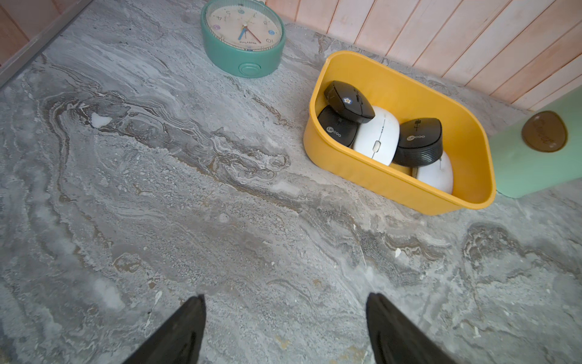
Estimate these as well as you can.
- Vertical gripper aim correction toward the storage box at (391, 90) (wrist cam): Up
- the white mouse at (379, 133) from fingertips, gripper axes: Right 126 millimetres, up 23 millimetres, forward 214 millimetres
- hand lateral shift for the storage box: Right 157 millimetres
